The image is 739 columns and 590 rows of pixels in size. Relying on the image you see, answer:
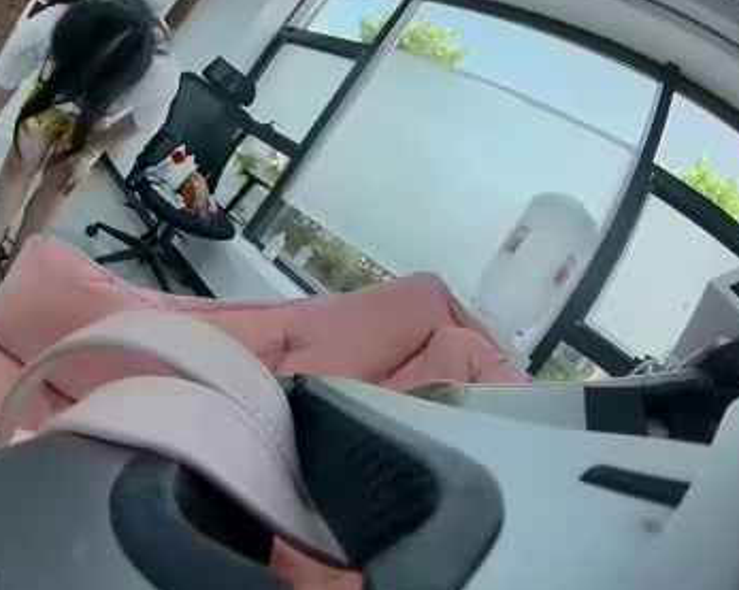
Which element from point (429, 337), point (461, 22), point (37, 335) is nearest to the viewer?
point (37, 335)

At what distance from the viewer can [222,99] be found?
1586mm

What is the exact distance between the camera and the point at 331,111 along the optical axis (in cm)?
206.7

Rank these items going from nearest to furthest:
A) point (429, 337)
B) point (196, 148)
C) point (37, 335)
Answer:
1. point (37, 335)
2. point (429, 337)
3. point (196, 148)

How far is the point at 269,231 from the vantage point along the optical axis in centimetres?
225.2

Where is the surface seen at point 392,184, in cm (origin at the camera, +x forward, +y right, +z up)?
(202.4, 16.9, 70.7)

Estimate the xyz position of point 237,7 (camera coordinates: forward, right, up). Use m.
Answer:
(2.027, -1.118, 2.621)

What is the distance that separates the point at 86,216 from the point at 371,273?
195.2 centimetres

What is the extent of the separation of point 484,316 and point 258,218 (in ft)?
5.396

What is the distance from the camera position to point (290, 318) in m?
0.553

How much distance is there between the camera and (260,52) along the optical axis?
2211 mm

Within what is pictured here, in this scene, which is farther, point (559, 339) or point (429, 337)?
point (559, 339)

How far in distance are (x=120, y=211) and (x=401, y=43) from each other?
8.464 feet

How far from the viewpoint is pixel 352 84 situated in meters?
2.013

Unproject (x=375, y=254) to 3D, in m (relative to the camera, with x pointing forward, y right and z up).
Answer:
(2.063, 0.044, 0.253)

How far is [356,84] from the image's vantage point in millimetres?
2023

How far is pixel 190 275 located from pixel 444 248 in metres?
1.644

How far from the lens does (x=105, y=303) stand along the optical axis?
35.4 centimetres

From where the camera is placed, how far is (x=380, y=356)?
1.845 feet

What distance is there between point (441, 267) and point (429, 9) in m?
1.990

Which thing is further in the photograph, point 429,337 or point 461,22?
point 461,22

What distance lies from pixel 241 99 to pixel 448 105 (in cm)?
138.0

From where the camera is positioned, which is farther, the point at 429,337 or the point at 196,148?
the point at 196,148
